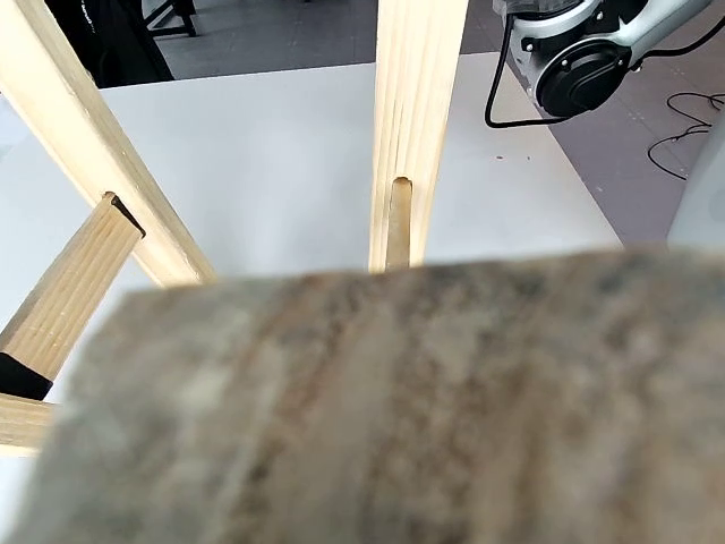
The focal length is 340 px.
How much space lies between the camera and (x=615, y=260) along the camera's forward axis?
0.065 metres

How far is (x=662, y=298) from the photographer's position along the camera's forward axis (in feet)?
0.192

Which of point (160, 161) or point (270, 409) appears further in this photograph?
point (160, 161)

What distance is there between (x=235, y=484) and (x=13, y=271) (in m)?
0.464

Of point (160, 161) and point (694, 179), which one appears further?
point (160, 161)

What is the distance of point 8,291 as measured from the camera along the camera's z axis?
1.072ft

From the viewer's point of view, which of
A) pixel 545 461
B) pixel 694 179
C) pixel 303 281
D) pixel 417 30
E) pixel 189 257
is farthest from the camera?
pixel 694 179

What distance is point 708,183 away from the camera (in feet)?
0.751

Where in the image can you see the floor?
[634, 142]

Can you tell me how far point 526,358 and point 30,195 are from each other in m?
0.592

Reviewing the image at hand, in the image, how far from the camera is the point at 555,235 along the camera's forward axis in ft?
1.098

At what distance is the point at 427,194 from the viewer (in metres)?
0.134

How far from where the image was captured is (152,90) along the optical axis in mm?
570

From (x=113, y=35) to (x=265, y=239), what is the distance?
4.302 feet

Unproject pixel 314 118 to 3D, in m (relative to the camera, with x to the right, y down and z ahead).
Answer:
(-0.086, -0.251, 0.488)

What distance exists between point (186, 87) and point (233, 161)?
0.250 metres

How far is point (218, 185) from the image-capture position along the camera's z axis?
41.0 cm

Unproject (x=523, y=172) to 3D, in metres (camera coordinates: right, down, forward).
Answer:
(0.170, -0.140, 0.393)
